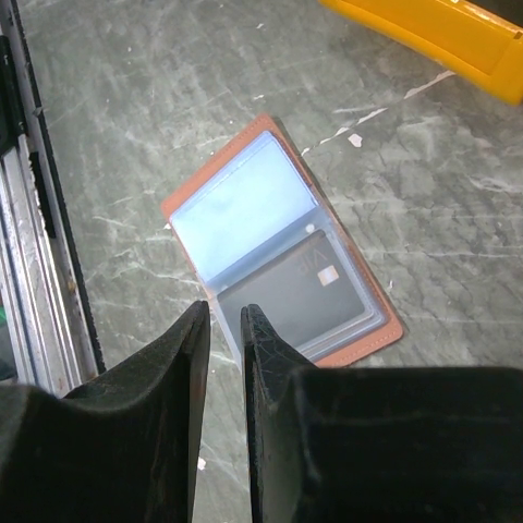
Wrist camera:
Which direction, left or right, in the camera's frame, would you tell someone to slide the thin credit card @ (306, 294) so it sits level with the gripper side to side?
Left

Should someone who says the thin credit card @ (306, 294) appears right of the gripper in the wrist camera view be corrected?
No

